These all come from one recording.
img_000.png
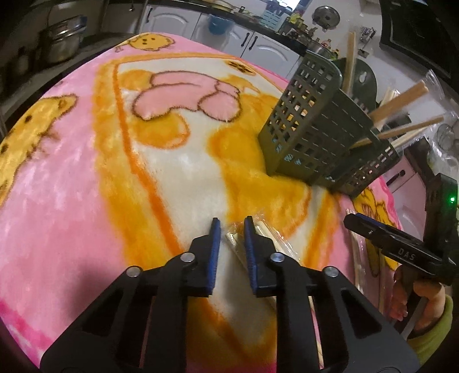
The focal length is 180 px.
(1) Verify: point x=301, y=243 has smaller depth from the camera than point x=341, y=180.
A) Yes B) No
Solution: A) Yes
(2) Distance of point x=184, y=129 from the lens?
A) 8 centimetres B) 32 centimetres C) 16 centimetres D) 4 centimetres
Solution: C) 16 centimetres
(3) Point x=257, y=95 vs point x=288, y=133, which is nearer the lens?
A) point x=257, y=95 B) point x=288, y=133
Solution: B) point x=288, y=133
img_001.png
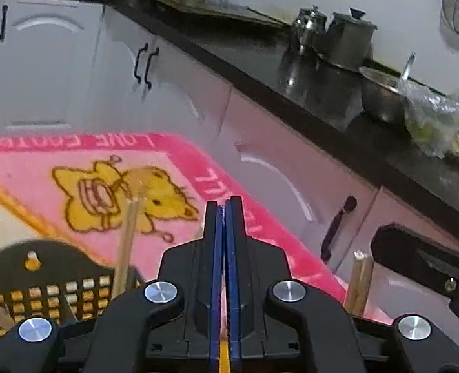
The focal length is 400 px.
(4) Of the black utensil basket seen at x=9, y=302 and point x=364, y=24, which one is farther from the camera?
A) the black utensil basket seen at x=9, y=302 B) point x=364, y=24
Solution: B) point x=364, y=24
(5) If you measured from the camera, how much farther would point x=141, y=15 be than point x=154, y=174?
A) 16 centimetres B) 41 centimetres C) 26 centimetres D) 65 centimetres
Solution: B) 41 centimetres
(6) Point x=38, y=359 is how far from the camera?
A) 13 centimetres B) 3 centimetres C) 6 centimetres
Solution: C) 6 centimetres
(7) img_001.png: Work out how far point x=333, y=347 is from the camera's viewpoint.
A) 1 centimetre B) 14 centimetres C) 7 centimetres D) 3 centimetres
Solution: C) 7 centimetres
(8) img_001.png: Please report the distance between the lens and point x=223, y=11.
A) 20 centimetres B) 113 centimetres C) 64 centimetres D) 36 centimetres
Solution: B) 113 centimetres
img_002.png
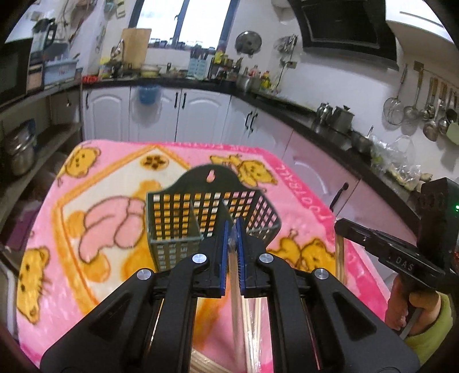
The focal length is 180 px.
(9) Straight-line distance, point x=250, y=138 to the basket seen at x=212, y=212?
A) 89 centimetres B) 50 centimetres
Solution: A) 89 centimetres
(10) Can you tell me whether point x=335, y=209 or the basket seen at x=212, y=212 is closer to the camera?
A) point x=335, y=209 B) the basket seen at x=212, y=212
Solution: B) the basket seen at x=212, y=212
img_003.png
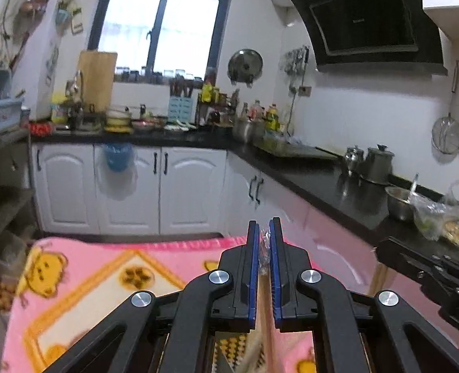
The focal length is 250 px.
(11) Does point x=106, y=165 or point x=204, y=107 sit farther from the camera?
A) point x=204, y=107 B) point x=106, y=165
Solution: A) point x=204, y=107
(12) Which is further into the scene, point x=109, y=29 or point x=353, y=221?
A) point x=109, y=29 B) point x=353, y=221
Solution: A) point x=109, y=29
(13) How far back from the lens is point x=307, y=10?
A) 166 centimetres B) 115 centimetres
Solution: B) 115 centimetres
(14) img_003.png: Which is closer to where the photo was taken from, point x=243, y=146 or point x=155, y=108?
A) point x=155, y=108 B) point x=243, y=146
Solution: B) point x=243, y=146
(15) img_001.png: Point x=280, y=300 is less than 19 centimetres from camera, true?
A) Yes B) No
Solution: A) Yes
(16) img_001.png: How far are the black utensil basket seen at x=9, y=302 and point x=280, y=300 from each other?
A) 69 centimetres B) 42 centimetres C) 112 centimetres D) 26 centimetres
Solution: D) 26 centimetres
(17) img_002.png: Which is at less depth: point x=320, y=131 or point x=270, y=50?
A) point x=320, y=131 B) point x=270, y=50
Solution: A) point x=320, y=131
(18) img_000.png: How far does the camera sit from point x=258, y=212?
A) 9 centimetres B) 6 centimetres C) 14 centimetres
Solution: C) 14 centimetres
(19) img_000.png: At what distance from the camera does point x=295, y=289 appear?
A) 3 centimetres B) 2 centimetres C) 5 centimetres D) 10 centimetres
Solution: C) 5 centimetres
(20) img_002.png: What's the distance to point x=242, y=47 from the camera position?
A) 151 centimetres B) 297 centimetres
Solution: A) 151 centimetres
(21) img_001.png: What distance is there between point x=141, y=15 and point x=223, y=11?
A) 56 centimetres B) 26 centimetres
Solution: B) 26 centimetres
